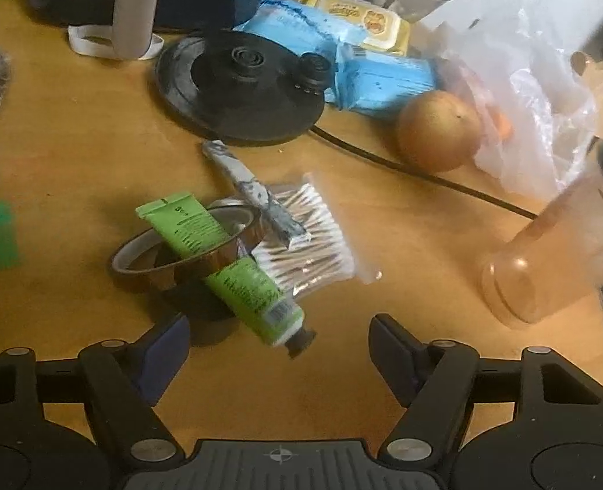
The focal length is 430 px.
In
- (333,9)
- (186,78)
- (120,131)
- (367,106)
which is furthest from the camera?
(333,9)

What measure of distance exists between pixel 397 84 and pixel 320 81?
8.2cm

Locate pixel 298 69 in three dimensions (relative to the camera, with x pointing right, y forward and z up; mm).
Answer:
(-1, 367, 157)

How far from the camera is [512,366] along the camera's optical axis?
0.309 feet

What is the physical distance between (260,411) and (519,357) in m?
0.23

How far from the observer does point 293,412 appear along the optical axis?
0.24m

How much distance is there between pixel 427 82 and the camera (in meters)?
0.41

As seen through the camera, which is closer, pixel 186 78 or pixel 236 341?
pixel 236 341

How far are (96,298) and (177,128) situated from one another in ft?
0.50

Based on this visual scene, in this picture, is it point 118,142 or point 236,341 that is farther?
point 118,142

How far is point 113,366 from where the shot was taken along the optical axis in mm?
89

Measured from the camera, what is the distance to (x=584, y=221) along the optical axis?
25.2 cm

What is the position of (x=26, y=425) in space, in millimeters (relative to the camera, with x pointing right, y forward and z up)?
(-48, 60, -32)

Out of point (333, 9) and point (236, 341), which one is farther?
point (333, 9)

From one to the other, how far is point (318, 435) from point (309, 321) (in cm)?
7.5

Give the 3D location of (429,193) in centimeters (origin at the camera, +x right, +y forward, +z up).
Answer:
(11.8, 38.6, 4.7)

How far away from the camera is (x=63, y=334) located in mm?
218

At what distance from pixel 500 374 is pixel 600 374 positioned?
0.39m

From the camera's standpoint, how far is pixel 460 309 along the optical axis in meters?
0.33

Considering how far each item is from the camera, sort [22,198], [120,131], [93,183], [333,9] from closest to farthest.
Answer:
[22,198] → [93,183] → [120,131] → [333,9]

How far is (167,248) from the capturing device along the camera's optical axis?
0.22 metres

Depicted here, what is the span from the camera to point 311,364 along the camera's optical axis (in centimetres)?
26.5

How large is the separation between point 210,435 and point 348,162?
0.812 ft
